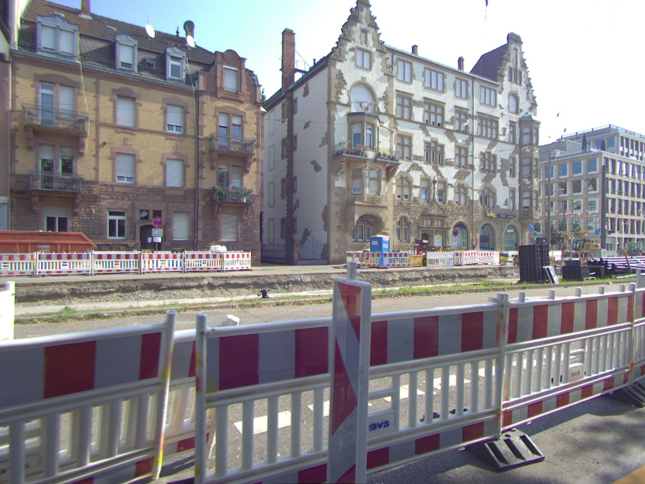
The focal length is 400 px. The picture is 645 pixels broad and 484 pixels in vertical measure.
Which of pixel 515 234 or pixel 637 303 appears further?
pixel 515 234

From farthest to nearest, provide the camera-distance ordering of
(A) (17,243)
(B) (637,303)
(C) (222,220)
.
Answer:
(C) (222,220) → (A) (17,243) → (B) (637,303)

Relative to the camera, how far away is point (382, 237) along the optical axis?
28449 millimetres

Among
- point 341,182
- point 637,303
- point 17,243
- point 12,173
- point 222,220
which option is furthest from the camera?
point 341,182

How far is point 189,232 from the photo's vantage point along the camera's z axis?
88.1 ft

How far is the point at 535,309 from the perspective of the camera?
3.16m

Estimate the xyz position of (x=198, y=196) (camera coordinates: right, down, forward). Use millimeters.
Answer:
(-8390, -2941, 26902)

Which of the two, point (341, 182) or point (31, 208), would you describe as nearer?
point (31, 208)

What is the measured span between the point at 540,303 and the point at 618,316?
1.29m

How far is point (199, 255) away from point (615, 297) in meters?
20.6

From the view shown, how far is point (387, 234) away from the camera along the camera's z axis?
116ft

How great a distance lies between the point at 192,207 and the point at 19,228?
9.53 m

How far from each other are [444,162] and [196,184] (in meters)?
24.4

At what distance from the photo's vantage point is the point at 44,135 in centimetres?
2258

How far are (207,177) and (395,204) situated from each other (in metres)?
17.1

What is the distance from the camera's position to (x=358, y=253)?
27.8 meters

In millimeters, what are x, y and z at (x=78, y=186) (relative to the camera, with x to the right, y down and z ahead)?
(-14255, -3125, 23171)

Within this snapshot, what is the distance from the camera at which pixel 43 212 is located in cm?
2276

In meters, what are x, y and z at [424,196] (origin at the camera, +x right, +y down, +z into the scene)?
(9.91, -4.22, 38.52)

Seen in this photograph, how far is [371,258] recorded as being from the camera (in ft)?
89.3

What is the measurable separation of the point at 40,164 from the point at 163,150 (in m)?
6.83

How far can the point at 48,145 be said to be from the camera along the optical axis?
74.9 feet

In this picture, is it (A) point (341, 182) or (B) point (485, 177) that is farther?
(B) point (485, 177)
